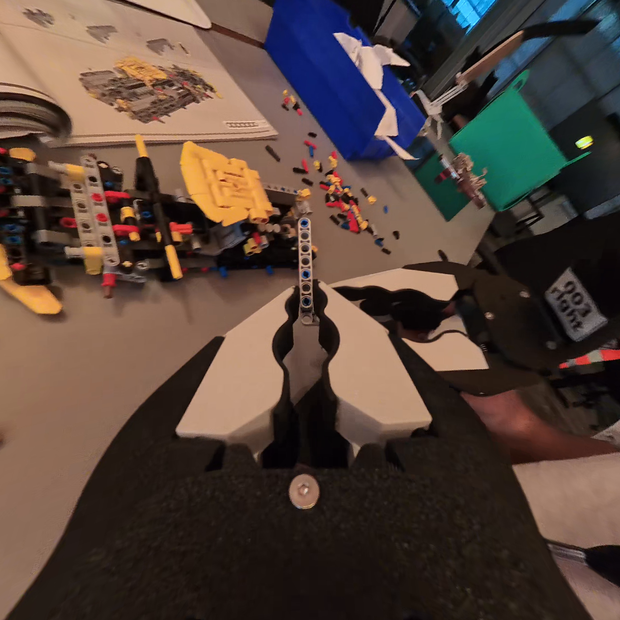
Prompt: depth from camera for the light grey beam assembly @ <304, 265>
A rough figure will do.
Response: 6 in

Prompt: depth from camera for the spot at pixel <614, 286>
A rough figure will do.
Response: 5 in

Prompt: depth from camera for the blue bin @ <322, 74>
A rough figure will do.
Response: 17 in

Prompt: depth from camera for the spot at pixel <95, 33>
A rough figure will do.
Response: 10 in

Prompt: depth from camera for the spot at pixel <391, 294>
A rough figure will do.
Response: 7 in

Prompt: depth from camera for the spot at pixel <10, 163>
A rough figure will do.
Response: 6 in

